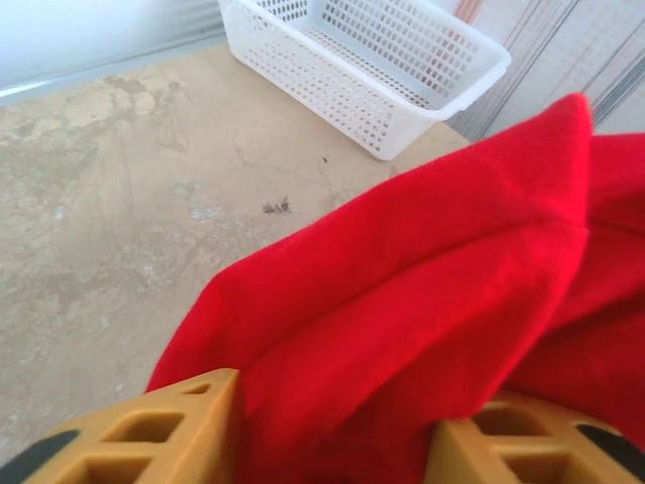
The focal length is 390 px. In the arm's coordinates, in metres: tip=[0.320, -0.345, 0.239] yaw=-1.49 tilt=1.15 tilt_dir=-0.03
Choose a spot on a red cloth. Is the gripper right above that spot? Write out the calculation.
Red cloth: pixel (487, 269)
Going straight down, the gripper lands at: (321, 382)
Offset right in the image ≈ 0.019 m
Offset up in the image ≈ 0.006 m
Image right, in the arm's axes = (cos(yaw), sin(yaw)) = (cos(-1.49), sin(-1.49)) = (0.081, -0.997)
Image up, in the arm's axes = (-sin(yaw), cos(yaw)) = (0.997, 0.081)
Move = offset right × image right + offset up × image up = 0.019 × (0.081, -0.997) + 0.006 × (0.997, 0.081) = (0.008, -0.018) m
New position = tip + move = (0.320, -0.345) + (0.008, -0.018) = (0.328, -0.363) m
Length of the move = √(0.008² + (-0.018)²) = 0.01970 m
Lined up (within 0.02 m)? 0.01970 < 0.02, so yes
